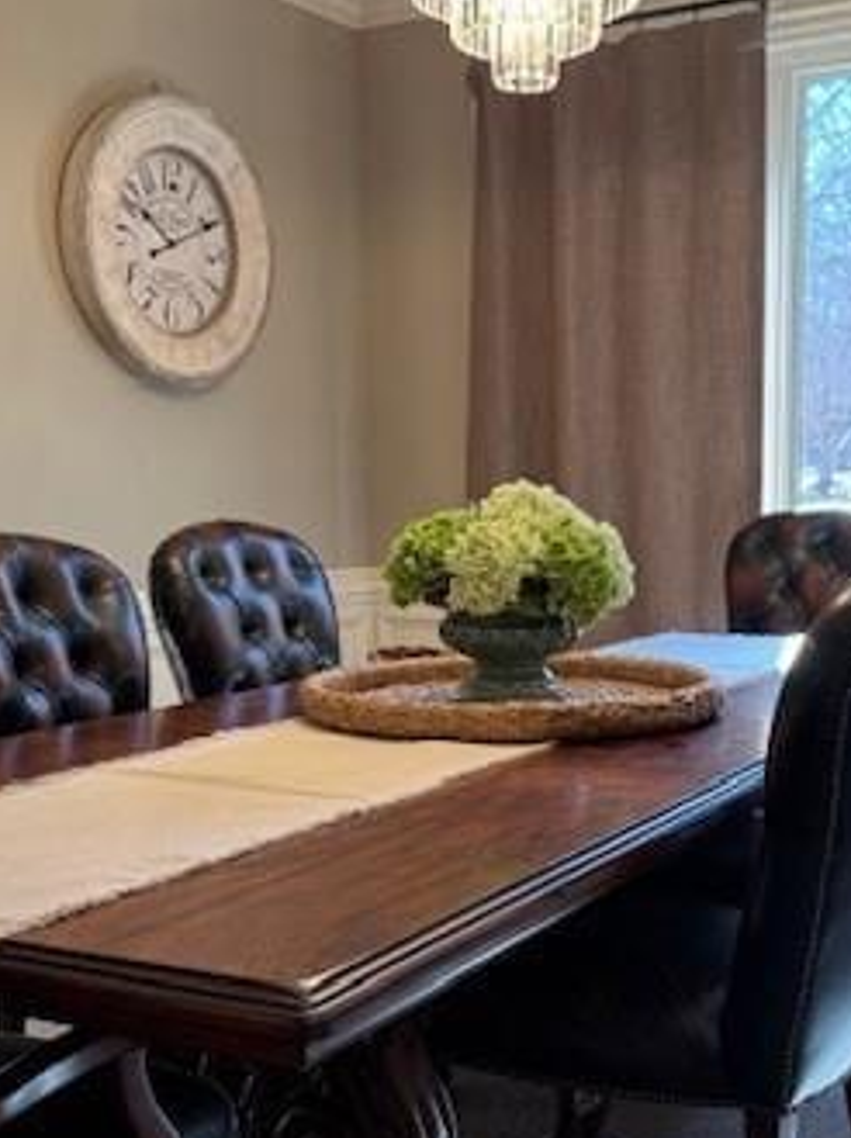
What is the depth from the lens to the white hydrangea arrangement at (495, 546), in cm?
228.5
